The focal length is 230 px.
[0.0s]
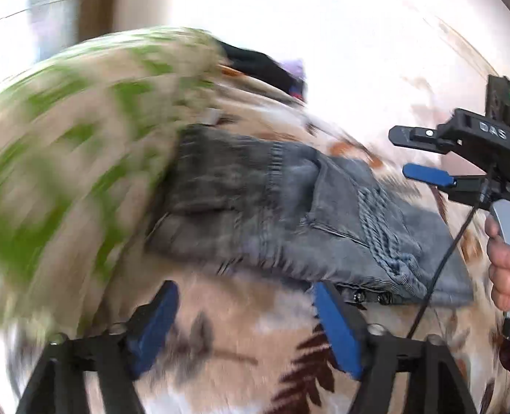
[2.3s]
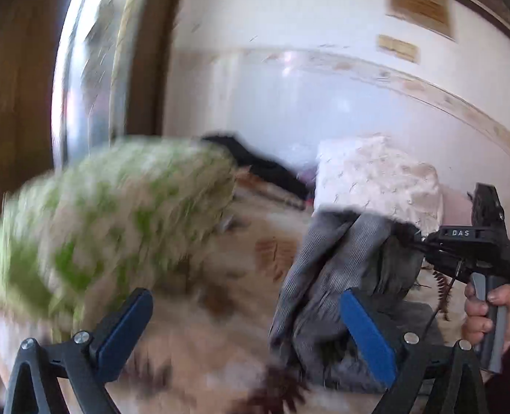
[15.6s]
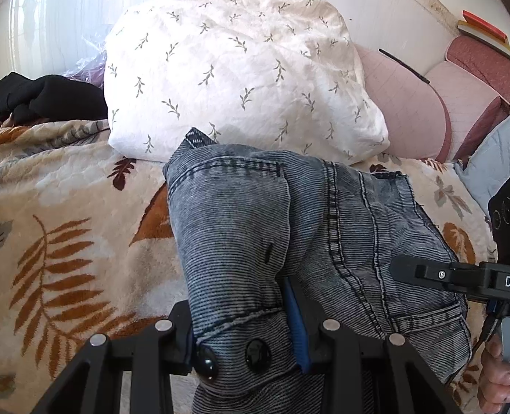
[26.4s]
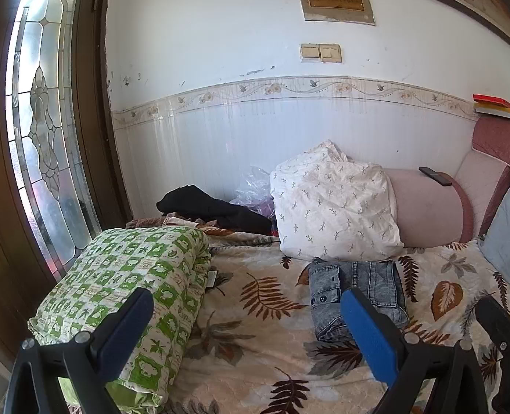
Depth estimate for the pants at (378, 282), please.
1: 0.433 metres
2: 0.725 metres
1
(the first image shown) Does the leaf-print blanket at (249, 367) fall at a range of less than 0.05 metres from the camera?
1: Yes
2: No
2
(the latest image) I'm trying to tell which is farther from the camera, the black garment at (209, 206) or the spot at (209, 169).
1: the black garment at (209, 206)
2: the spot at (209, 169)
2
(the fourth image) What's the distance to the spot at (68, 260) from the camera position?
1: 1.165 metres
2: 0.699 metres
2
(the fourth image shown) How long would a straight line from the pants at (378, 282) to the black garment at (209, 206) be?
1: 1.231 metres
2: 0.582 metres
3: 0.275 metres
2
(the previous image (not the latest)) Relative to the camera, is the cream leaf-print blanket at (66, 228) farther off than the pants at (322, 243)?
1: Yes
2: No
1
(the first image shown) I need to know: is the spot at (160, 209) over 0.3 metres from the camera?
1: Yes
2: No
2
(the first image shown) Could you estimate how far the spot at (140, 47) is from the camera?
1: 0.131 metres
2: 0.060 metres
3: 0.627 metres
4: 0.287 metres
1
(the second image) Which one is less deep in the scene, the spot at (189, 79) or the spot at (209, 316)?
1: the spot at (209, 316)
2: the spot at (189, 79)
1
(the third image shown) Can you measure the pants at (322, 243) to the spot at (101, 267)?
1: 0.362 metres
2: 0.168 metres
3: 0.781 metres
2
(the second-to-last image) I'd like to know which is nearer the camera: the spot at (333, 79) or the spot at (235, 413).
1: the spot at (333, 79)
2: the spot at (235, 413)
2
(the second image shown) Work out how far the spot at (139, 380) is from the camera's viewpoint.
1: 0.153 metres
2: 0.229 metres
1
